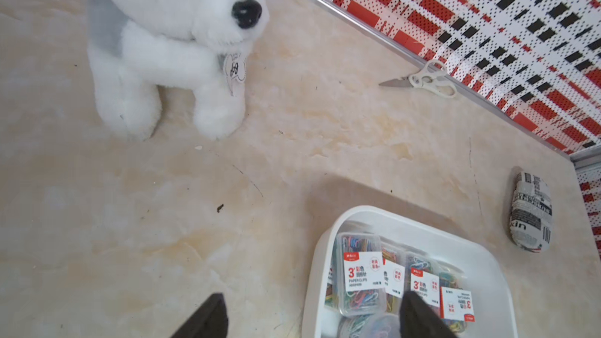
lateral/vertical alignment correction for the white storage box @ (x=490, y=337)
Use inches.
right 8.2, down 8.6
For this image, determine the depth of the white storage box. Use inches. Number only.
11.7
